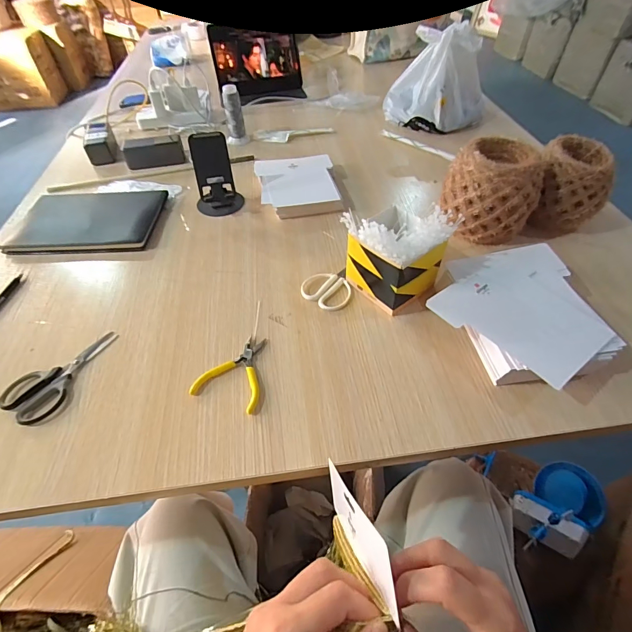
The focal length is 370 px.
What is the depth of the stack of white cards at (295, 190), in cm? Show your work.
Edges: (261, 195), (342, 196)
True size parallel to the image plane ≈ 16.9 cm
Apparent size = sqrt((342 - 261)^2 + (196 - 195)^2) = 81 px
Distance from the camera = focal length * true size / apparent size = 370 * 16.9 / 81 = 77.2 cm
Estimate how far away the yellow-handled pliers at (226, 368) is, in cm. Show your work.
Edges: (189, 393), (266, 339)
True size parallel to the image plane ≈ 12.5 cm
Apparent size = sqrt((266 - 189)^2 + (393 - 339)^2) = 94 px
Distance from the camera = focal length * true size / apparent size = 370 * 12.5 / 94 = 49.2 cm
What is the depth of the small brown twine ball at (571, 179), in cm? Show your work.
Edges: (578, 135), (556, 236)
True size parallel to the image plane ≈ 18.2 cm
Apparent size = sqrt((578 - 556)^2 + (236 - 135)^2) = 103 px
Distance from the camera = focal length * true size / apparent size = 370 * 18.2 / 103 = 65.4 cm
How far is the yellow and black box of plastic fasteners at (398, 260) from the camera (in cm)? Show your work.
Edges: (342, 222), (457, 223)
True size parallel to the image plane ≈ 16.9 cm
Apparent size = sqrt((457 - 342)^2 + (223 - 222)^2) = 115 px
Distance from the camera = focal length * true size / apparent size = 370 * 16.9 / 115 = 54.4 cm
